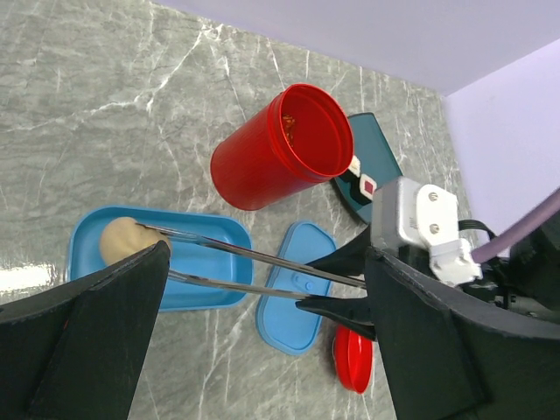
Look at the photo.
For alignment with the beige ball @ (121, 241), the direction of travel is left.
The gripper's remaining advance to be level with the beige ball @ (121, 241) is 9.5 cm.
